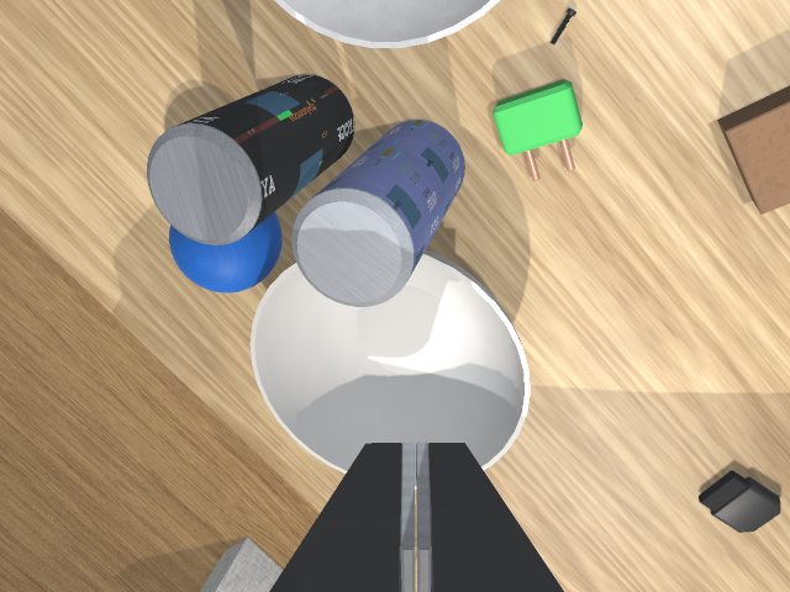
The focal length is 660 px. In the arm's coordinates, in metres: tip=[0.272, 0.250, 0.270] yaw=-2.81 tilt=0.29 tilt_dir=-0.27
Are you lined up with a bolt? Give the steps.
Bolt: at (563, 25)
Spot straight below the gripper: (528, 140)
Error right in the image ≈ 0.011 m
Error up in the image ≈ 0.054 m
Image right, in the arm's axes = (cos(yaw), sin(yaw)) = (cos(-2.81), sin(-2.81)) = (-0.946, -0.326)
Image up, in the arm's axes = (-sin(yaw), cos(yaw)) = (0.326, -0.946)
Move = error right · image right + error up · image up = 0.011 · (-0.946, -0.326) + 0.054 · (0.326, -0.946) = (0.007, -0.055) m
New position = tip + move = (0.272, 0.250) + (0.007, -0.055) = (0.279, 0.195) m
Length of the move = √(0.007² + (-0.055)²) = 0.055 m
Lined up (within 0.02 m)? 0.055 ≥ 0.02, so no
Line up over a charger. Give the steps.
Charger: at (540, 121)
Spot straight below the gripper: (528, 140)
Error right in the image ≈ 0.005 m
Error up in the image ≈ 0.010 m
Image right, in the arm's axes = (cos(yaw), sin(yaw)) = (cos(-2.81), sin(-2.81)) = (-0.946, -0.326)
Image up, in the arm's axes = (-sin(yaw), cos(yaw)) = (0.326, -0.946)
Move = error right · image right + error up · image up = 0.005 · (-0.946, -0.326) + 0.010 · (0.326, -0.946) = (-0.001, -0.011) m
New position = tip + move = (0.272, 0.250) + (-0.001, -0.011) = (0.271, 0.239) m
Length of the move = √((-0.001)² + (-0.011)²) = 0.011 m
Lined up before the move (within 0.02 m)? 0.011 < 0.02, so yes
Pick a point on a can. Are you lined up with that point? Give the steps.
Can: at (379, 215)
Spot straight below the gripper: (528, 140)
Error right in the image ≈ -0.048 m
Error up in the image ≈ -0.005 m
Image right, in the arm's axes = (cos(yaw), sin(yaw)) = (cos(-2.81), sin(-2.81)) = (-0.946, -0.326)
Image up, in the arm's axes = (-sin(yaw), cos(yaw)) = (0.326, -0.946)
Move = error right · image right + error up · image up = -0.048 · (-0.946, -0.326) + (-0.005) · (0.326, -0.946) = (0.044, 0.020) m
New position = tip + move = (0.272, 0.250) + (0.044, 0.020) = (0.316, 0.270) m
Length of the move = √(0.044² + 0.020²) = 0.048 m
Lined up (within 0.02 m)? 0.048 ≥ 0.02, so no
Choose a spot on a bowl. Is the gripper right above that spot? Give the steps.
Bowl: at (391, 365)
Spot straight below the gripper: (528, 140)
Error right in the image ≈ -0.081 m
Error up in the image ≈ -0.162 m
Image right, in the arm's axes = (cos(yaw), sin(yaw)) = (cos(-2.81), sin(-2.81)) = (-0.946, -0.326)
Image up, in the arm's axes = (-sin(yaw), cos(yaw)) = (0.326, -0.946)
Move = error right · image right + error up · image up = -0.081 · (-0.946, -0.326) + (-0.162) · (0.326, -0.946) = (0.024, 0.180) m
New position = tip + move = (0.272, 0.250) + (0.024, 0.180) = (0.296, 0.430) m
Length of the move = √(0.024² + 0.180²) = 0.182 m
Lined up (within 0.02 m)? 0.182 ≥ 0.02, so no
